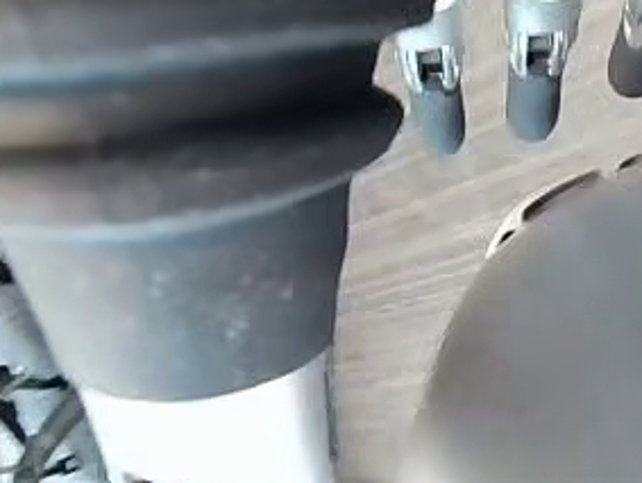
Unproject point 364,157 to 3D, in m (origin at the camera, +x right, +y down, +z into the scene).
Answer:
(0.005, -0.009, 0.075)

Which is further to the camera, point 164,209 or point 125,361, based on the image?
point 125,361

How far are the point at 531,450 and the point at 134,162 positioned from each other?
0.165 feet

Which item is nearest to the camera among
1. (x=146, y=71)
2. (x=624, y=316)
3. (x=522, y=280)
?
(x=146, y=71)

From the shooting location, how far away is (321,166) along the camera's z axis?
0.066 m

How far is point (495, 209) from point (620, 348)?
2.390 feet

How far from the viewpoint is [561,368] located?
3.12 inches

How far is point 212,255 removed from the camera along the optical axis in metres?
0.089

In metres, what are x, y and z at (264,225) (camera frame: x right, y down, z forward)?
(-0.007, -0.002, 0.089)

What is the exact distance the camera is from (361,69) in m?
0.070

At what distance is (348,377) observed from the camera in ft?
3.362

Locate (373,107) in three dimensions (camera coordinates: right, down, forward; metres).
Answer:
(0.006, -0.014, 0.073)

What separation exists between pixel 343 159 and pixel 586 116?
687mm

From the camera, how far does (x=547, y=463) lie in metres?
0.071

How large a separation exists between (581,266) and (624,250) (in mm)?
29

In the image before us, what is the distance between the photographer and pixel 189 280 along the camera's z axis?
90 millimetres

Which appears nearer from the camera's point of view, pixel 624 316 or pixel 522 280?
pixel 624 316

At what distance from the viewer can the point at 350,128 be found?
6.8 cm

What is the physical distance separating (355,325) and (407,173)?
0.245 m

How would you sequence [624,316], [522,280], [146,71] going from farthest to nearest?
1. [522,280]
2. [624,316]
3. [146,71]

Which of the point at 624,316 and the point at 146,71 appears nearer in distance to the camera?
the point at 146,71

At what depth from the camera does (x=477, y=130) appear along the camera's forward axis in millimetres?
790

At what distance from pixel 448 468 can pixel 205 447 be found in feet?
0.138
